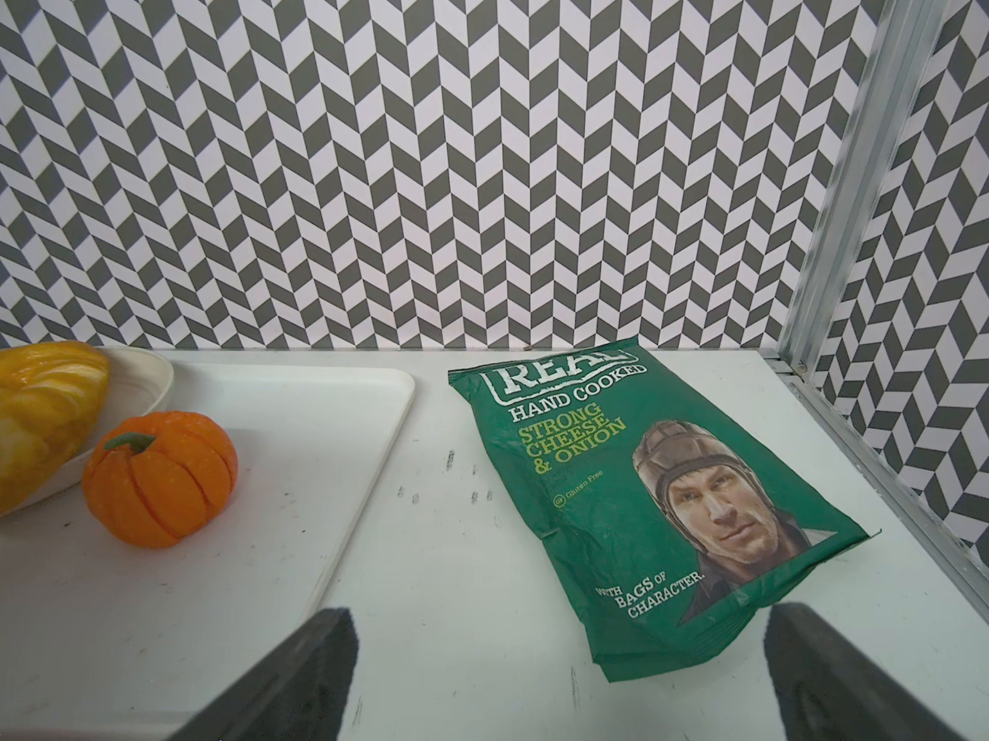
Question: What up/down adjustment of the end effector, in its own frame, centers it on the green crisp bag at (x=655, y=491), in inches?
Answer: down by 3.6in

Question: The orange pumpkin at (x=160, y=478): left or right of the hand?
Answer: left

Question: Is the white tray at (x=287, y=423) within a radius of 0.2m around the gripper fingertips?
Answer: no

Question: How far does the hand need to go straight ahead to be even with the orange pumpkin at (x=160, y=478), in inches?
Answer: around 5.0in

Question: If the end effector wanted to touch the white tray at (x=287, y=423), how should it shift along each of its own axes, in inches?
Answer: left by 8.3in, then down by 4.3in, then forward by 9.5in

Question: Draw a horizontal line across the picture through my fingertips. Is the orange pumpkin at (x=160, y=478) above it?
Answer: yes

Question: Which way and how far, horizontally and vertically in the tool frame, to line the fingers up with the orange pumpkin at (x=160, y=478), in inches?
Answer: left by 8.4in, then down by 2.7in

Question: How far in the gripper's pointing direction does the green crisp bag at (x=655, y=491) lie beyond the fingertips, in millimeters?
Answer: around 144mm

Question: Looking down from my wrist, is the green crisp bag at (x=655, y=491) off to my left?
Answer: no

